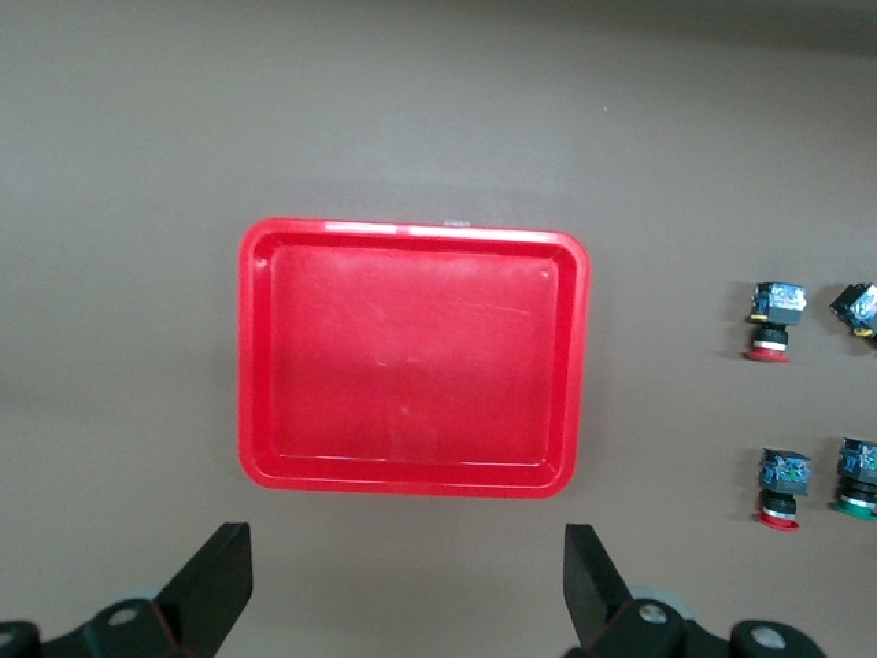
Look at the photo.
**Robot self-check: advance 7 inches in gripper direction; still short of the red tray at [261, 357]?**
Yes.

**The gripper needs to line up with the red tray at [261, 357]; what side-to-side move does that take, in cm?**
16.8 centimeters left.

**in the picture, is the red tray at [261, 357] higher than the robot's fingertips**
Yes.

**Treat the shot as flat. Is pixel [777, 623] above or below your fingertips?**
Below.

